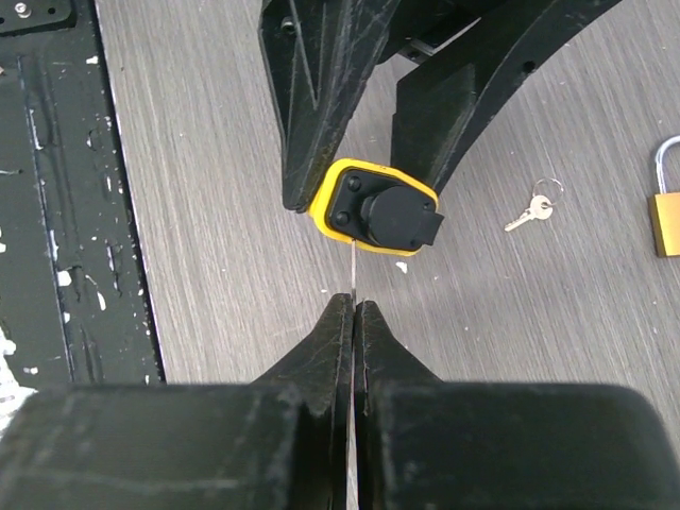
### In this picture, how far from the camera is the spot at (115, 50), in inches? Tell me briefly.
The depth of the spot at (115, 50) is 15.2 inches.

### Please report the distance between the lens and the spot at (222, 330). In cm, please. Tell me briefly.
The camera is separated from the spot at (222, 330) by 35.0 centimeters.

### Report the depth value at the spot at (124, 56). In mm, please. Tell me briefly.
The spot at (124, 56) sits 385 millimeters from the camera.

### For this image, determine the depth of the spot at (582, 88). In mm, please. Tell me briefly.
The range from the camera to the spot at (582, 88) is 378 millimeters.

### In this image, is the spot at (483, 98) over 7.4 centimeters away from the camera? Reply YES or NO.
YES

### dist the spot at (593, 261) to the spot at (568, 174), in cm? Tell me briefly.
The estimated distance from the spot at (568, 174) to the spot at (593, 261) is 7.4 centimeters.

